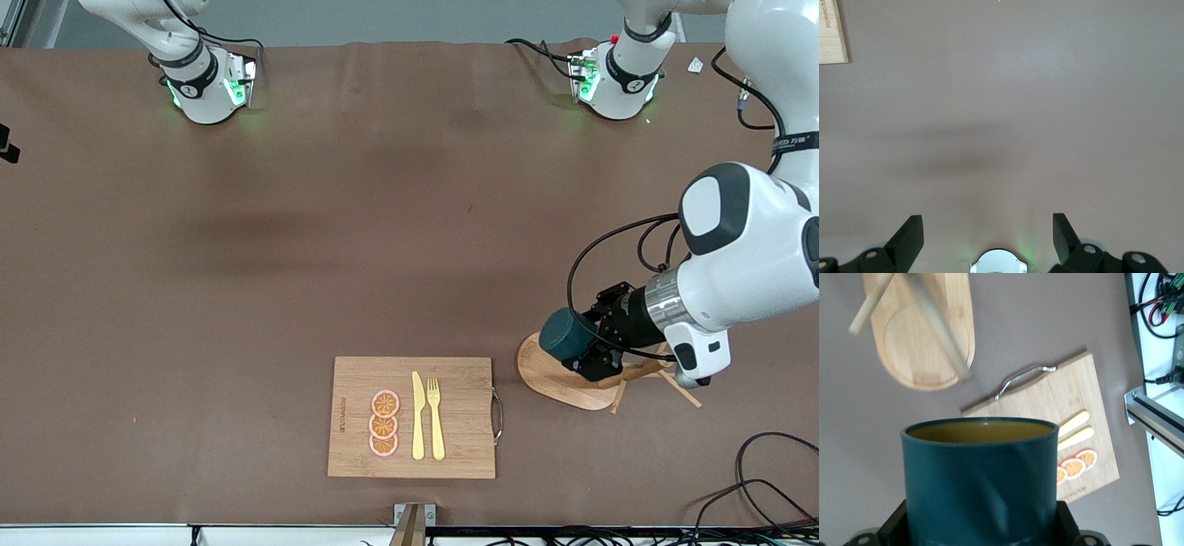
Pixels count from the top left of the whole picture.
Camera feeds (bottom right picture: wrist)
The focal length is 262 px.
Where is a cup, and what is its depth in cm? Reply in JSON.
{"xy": [980, 491], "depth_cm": 9.7}
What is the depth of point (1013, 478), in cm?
10.0
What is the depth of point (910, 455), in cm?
10.6
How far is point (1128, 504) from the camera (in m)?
0.692
